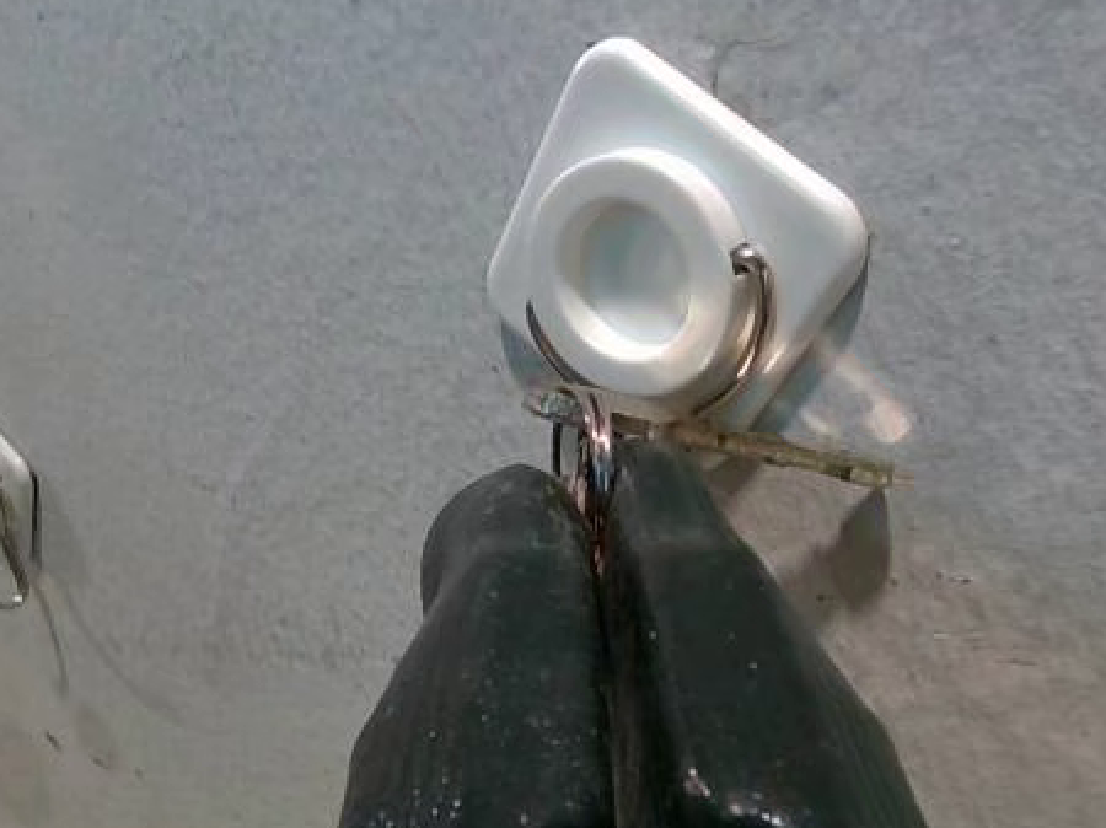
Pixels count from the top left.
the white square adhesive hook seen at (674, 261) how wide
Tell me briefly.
Something like 1.7 in.
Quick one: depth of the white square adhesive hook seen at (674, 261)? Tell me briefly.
4.7 in, roughly.
